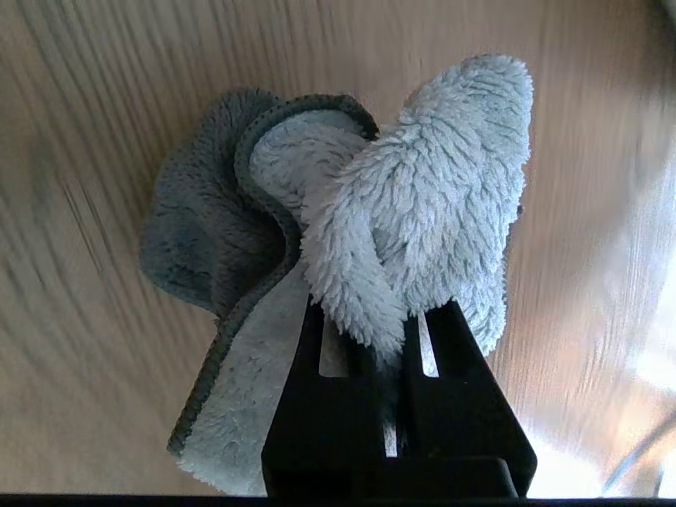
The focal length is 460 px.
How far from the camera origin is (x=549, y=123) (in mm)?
287

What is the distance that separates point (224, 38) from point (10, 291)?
12.7cm

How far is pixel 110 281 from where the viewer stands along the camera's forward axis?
19.3 cm

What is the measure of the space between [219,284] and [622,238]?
14.64 inches

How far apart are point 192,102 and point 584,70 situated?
0.237 meters

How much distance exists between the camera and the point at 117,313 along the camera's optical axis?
204mm

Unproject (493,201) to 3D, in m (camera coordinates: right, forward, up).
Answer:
(0.034, 0.102, 0.012)

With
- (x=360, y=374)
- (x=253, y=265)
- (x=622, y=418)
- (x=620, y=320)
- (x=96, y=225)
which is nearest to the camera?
(x=360, y=374)

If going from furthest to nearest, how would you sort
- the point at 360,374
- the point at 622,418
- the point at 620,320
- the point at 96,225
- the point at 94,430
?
the point at 622,418 > the point at 620,320 > the point at 94,430 > the point at 96,225 > the point at 360,374

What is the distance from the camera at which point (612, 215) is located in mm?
366

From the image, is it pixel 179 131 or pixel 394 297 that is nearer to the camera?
pixel 394 297

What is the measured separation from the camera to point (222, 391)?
11.7cm

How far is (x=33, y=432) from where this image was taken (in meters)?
0.213

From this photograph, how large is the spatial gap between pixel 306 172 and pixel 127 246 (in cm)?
10.3

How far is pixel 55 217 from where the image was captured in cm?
17.1

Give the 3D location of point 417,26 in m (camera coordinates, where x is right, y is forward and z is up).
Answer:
(0.037, 0.217, 0.106)

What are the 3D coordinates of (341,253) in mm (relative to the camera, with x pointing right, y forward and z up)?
(1, 94, 0)

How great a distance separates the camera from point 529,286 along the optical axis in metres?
0.348

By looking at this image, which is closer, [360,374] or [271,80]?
[360,374]

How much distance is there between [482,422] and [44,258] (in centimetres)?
17.1

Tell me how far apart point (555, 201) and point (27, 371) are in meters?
0.324

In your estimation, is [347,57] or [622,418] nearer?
[347,57]

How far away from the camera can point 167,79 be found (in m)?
0.170
